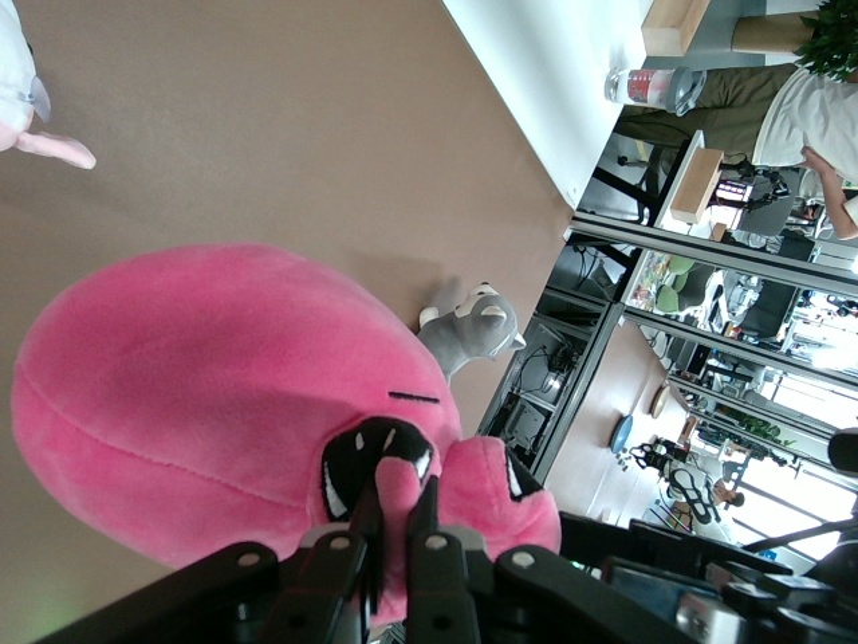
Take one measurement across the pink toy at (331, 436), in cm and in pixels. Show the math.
True size ~ 18.1 cm
Opposite edges: (20, 351), (550, 496)
Size in the image = sqrt((550 - 20)**2 + (496 - 351)**2) = 549 px
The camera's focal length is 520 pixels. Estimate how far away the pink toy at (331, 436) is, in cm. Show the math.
Depth = focal length * true size / size in the image = 520 * 18.1 / 549 = 17.1 cm
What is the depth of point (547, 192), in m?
1.127
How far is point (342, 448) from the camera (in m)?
0.162
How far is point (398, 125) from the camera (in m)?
0.738
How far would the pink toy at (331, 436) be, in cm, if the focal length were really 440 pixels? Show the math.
Depth = focal length * true size / size in the image = 440 * 18.1 / 549 = 14.5 cm
